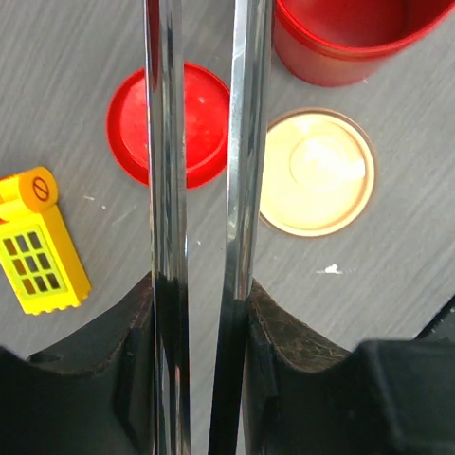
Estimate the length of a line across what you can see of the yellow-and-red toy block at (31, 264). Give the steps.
Actual span ≈ 13.7 cm
Endpoints: (2, 178), (47, 311)
Apparent span = √((47 - 2)² + (311 - 178)²) = 140 px
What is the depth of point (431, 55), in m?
0.328
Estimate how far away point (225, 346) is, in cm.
11.3
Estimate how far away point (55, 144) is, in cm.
40.6
